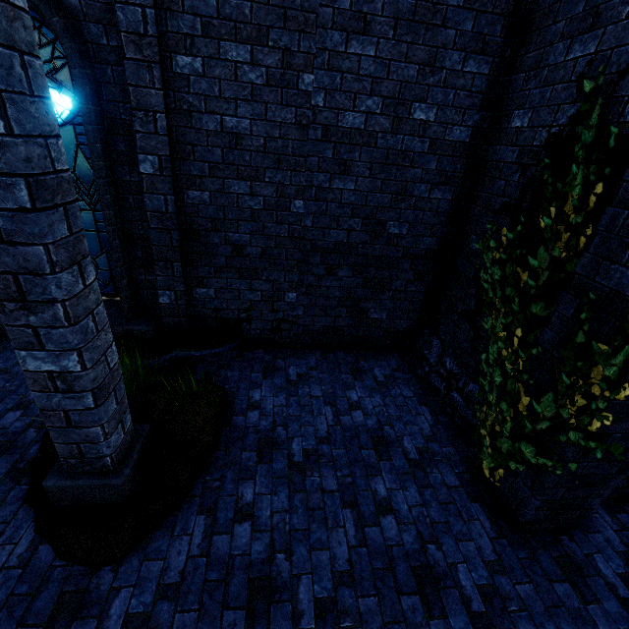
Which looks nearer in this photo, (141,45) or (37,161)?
(37,161)

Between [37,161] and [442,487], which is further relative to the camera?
[442,487]

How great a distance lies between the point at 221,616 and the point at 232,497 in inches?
38.1

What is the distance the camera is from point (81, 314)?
230 centimetres

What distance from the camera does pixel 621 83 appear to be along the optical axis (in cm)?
270

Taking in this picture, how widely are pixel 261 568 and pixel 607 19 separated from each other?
586 cm

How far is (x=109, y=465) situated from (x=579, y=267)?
180 inches

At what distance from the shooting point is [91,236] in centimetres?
495

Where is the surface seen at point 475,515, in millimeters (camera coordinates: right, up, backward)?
(1769, -2213, -3463)

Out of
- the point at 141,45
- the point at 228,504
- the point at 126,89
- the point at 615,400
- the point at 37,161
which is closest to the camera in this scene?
the point at 37,161

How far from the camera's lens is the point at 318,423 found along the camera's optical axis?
14.4ft

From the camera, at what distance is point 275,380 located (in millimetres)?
5062

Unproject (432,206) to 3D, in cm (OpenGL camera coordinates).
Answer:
(183, 166, -486)

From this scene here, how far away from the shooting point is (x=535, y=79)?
11.9 feet

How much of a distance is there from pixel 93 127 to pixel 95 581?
4.68 metres

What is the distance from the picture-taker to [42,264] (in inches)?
79.0

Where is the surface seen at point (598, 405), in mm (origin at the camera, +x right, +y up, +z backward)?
(2180, -699, -2418)

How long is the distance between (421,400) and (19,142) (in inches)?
205

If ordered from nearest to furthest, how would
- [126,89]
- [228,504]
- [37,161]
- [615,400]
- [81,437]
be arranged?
1. [37,161]
2. [615,400]
3. [81,437]
4. [228,504]
5. [126,89]

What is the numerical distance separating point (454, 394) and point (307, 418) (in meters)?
2.19

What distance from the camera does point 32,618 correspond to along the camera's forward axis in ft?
7.91

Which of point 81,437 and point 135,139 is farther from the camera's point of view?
point 135,139

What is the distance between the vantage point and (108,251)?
508cm
